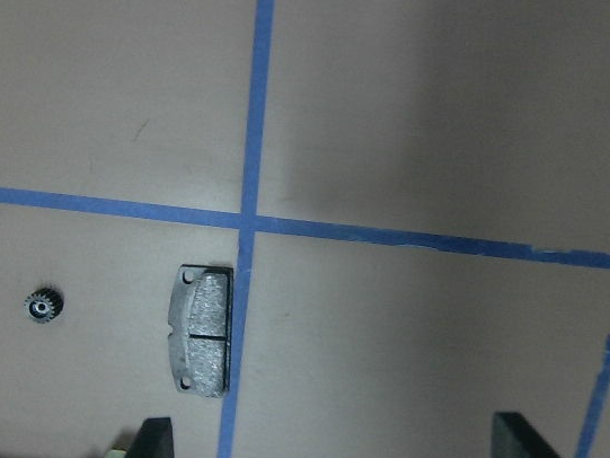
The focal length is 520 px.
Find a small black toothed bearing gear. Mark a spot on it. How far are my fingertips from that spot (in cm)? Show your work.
Where the fingertips would meet: pixel (328, 426), depth ~ 16.0 cm
Small black toothed bearing gear: pixel (43, 305), depth ~ 34.2 cm
Ahead = object depth - fingertip depth = 34.2 - 16.0 = 18.2 cm
Right of the fingertips ~ -17.2 cm
Down from the fingertips ~ -1.4 cm
Straight-line distance = sqrt(ahead**2 + right**2 + down**2) = sqrt(18.2**2 + (-17.2)**2 + (-1.4)**2) = 25.1 cm
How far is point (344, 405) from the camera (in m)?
0.35
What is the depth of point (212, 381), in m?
0.34
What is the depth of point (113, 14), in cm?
30.3
